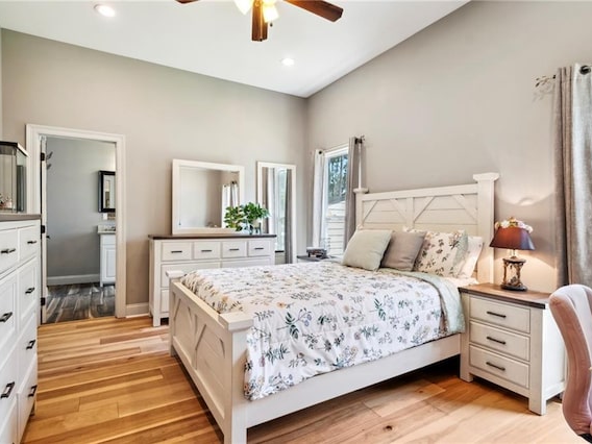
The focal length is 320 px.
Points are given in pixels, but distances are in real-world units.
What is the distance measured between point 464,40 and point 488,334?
252 centimetres

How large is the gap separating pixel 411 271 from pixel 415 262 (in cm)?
13

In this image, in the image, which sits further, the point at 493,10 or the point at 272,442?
the point at 493,10

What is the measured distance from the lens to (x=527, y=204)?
245 centimetres

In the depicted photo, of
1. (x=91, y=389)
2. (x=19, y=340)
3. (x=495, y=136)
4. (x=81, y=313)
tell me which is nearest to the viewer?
(x=19, y=340)

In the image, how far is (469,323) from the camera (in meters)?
2.36

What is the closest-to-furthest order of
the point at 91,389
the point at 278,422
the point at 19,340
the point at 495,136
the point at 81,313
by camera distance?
1. the point at 19,340
2. the point at 278,422
3. the point at 91,389
4. the point at 495,136
5. the point at 81,313

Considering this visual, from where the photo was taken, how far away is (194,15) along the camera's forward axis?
119 inches

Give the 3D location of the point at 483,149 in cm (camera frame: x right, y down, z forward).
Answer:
(161, -62, 275)

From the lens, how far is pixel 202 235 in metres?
3.87

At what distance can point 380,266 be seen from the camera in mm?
2917

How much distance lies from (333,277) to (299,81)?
124 inches

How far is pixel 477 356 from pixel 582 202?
1242 mm

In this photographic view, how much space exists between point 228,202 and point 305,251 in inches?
58.6

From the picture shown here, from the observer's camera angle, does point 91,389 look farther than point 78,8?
No

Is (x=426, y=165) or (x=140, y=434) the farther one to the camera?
(x=426, y=165)

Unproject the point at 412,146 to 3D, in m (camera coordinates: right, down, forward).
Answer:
(1.23, -0.80, 3.39)

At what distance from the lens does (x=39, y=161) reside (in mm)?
3470

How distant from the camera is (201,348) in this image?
204 cm

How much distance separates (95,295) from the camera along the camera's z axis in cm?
482

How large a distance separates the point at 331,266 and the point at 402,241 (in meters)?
0.68

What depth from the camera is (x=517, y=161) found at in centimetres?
251

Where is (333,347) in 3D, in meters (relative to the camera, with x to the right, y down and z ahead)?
(0.21, 0.70, 1.78)
